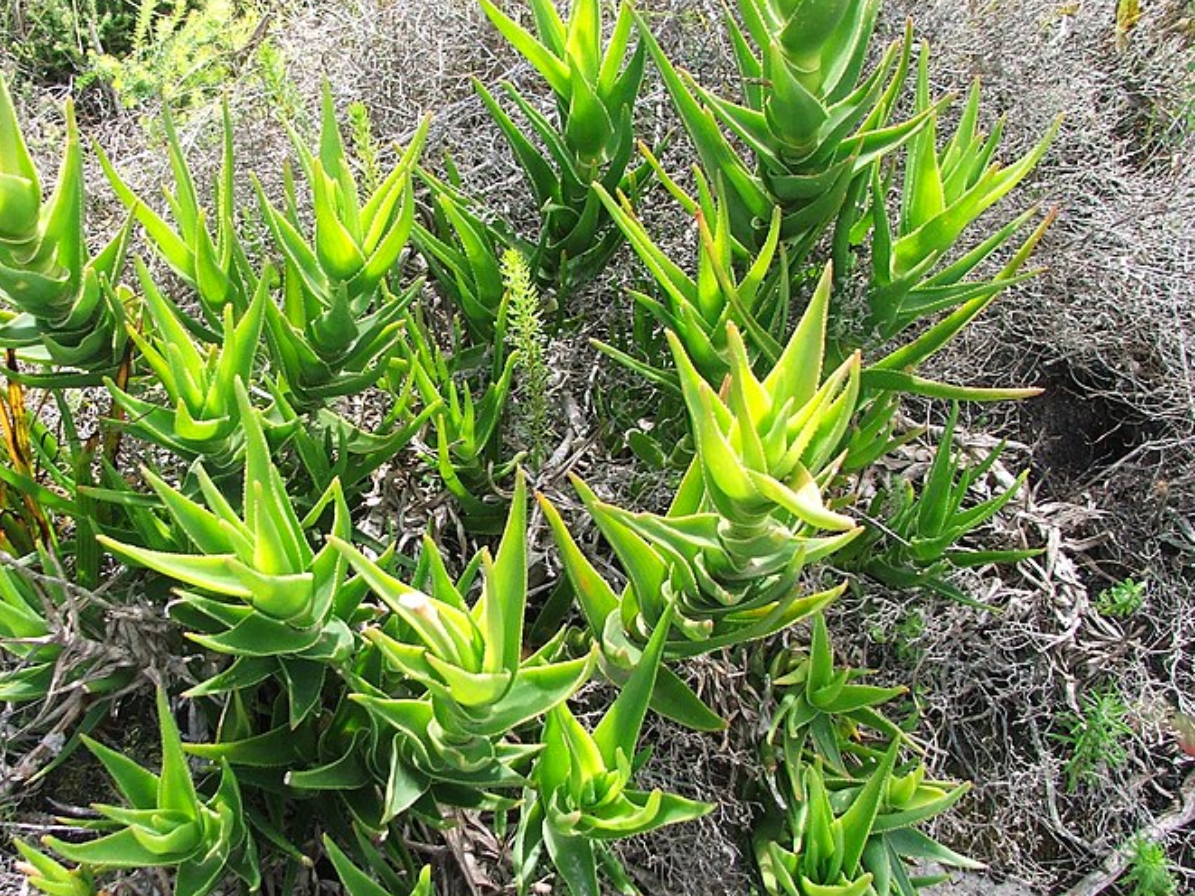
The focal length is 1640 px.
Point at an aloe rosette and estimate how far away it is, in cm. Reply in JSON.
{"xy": [734, 504], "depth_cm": 97.7}
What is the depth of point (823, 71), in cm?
123.4
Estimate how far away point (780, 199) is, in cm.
132.8
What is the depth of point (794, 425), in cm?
99.4
